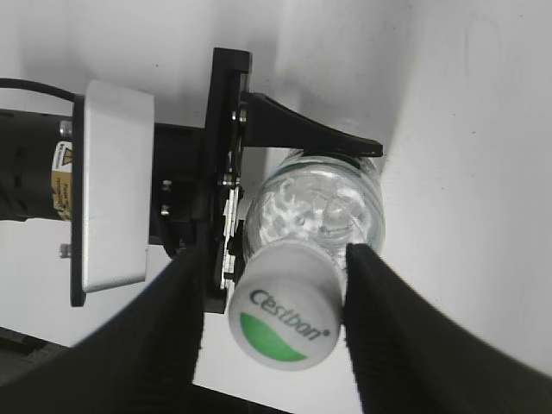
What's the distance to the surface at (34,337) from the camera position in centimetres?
about 37.9 cm
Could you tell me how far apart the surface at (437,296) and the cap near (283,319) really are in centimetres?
about 20.8 cm
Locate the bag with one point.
This photo doesn't show any bag.
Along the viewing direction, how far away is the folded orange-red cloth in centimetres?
I can't find the folded orange-red cloth in this picture.
